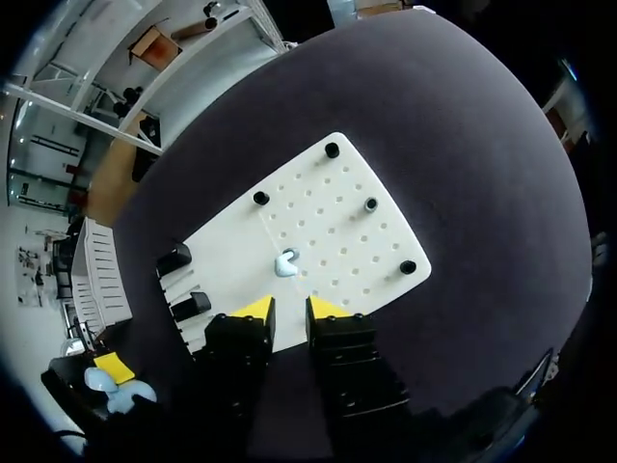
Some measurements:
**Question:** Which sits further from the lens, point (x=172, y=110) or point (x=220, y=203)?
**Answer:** Point (x=172, y=110) is more distant.

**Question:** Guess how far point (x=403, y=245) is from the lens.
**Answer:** The camera is 6.1 inches from point (x=403, y=245).

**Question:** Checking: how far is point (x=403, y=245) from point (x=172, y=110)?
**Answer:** 73.1 inches or so.

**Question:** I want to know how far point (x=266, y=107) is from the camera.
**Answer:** It's 8.8 inches away.

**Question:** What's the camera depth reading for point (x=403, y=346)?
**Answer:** Its depth is about 5.8 inches.

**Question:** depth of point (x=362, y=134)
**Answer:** Approximately 7.2 inches.

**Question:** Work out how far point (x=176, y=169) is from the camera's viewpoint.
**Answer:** About 10.2 inches from the camera.

